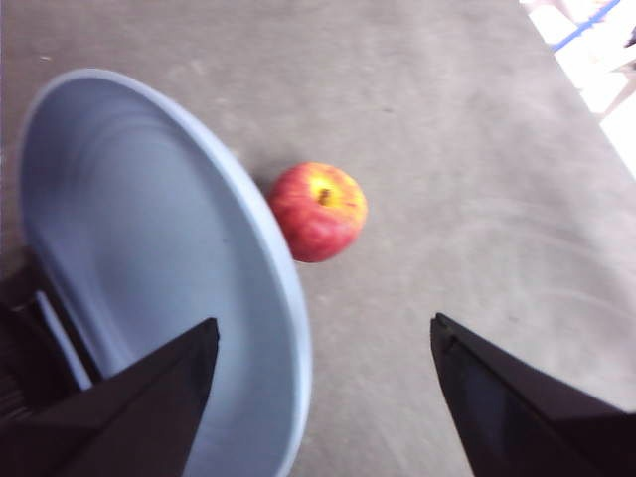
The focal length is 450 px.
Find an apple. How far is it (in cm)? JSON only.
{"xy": [318, 211], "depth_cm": 32.8}
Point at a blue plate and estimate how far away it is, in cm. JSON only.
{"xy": [150, 258], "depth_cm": 22.6}
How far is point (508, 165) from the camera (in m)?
0.542
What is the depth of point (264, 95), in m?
0.414
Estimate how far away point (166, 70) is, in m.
0.377
